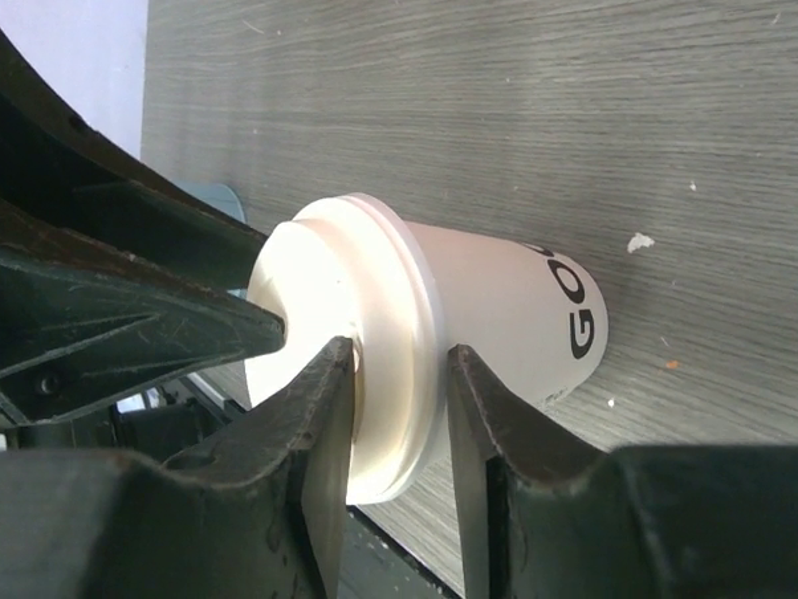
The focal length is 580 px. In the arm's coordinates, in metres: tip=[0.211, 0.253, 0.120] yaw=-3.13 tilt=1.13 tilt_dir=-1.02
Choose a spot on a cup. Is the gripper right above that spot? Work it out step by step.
Cup: pixel (418, 288)
Spot straight below the gripper: (401, 357)
Gap right in the image ≈ 0.007 m
Gap up in the image ≈ 0.018 m
Image right, in the arm's axes = (cos(yaw), sin(yaw)) = (cos(-3.13), sin(-3.13)) = (-1.000, -0.012)
Image up, in the arm's axes = (-sin(yaw), cos(yaw)) = (0.012, -1.000)
Move = gap right × image right + gap up × image up = 0.007 × (-1.000, -0.012) + 0.018 × (0.012, -1.000) = (-0.007, -0.018) m
Goal = tip + move = (0.211, 0.253) + (-0.007, -0.018) = (0.204, 0.235) m
Distance to move = √((-0.007)² + (-0.018)²) = 0.019 m
Lined up (within 0.02 m)? 0.019 < 0.02, so yes
